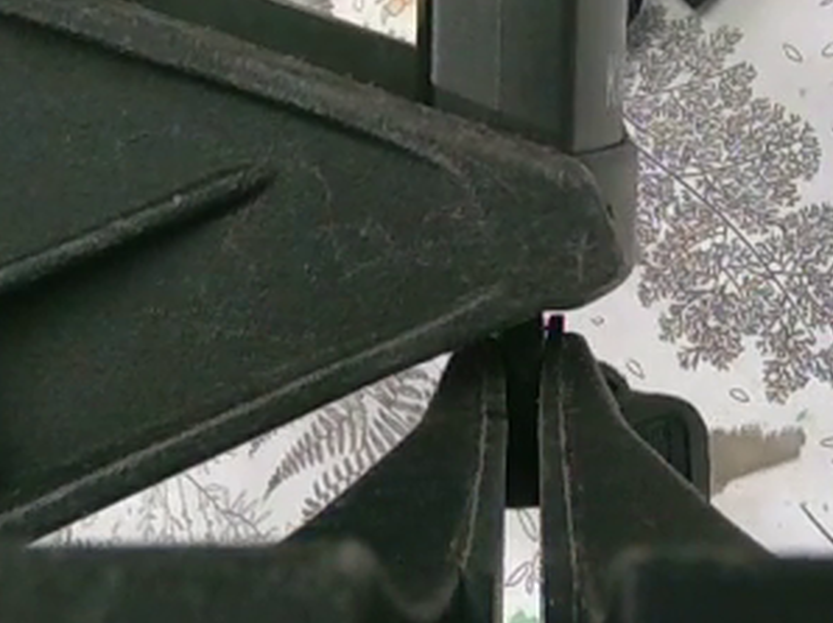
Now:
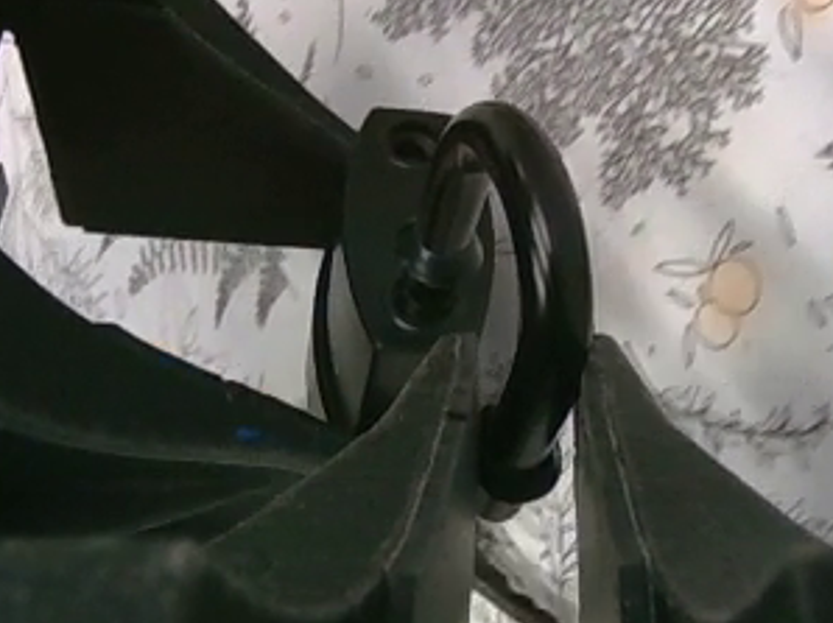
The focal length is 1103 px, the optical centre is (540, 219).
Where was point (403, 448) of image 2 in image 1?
on the gripper
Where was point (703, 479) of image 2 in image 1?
on the gripper
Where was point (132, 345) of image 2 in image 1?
moved
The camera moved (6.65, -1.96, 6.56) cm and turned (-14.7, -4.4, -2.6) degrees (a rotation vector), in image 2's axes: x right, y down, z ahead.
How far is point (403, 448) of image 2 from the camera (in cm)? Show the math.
Same point in image 1: it moves with the camera, so can't triangulate
Estimated depth ≈ 10.2 cm
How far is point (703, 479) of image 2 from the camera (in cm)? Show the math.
Same point in image 1: it moves with the camera, so can't triangulate
Estimated depth ≈ 9.5 cm
